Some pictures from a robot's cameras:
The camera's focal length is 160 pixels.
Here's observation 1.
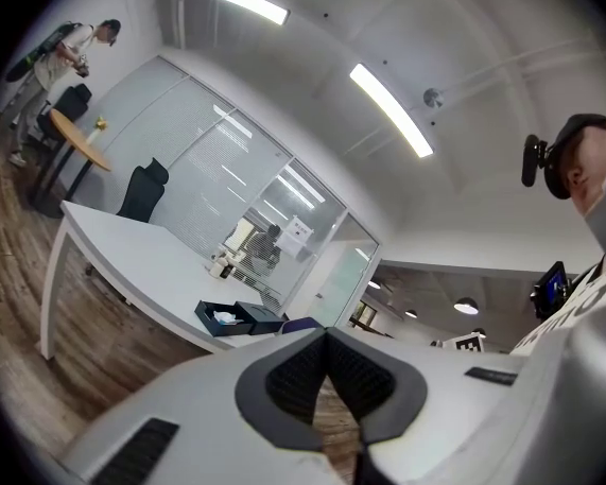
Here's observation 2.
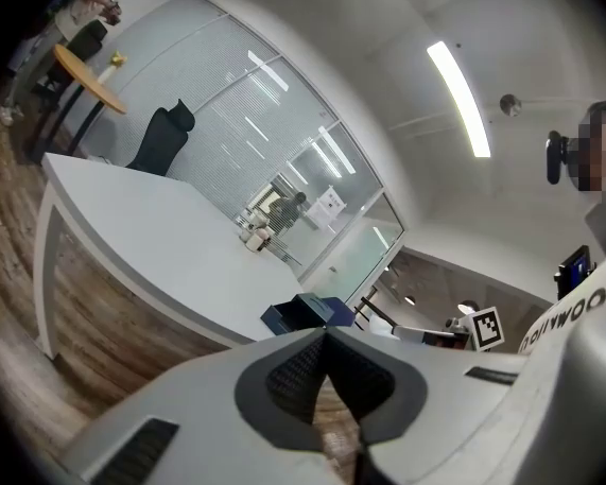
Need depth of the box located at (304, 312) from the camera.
0.54 m.
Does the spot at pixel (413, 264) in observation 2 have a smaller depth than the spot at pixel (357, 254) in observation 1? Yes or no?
No.
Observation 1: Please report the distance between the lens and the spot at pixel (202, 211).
1.69 m.
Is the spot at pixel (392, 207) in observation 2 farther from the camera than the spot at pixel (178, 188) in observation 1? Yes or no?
Yes.
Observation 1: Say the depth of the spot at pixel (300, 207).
2.16 m.
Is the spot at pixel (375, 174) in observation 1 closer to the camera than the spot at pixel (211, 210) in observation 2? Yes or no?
No.
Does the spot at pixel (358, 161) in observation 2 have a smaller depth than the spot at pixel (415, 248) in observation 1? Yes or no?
Yes.
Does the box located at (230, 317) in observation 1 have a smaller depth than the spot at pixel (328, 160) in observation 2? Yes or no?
Yes.
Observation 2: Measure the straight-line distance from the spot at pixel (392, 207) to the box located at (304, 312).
2.40 m.
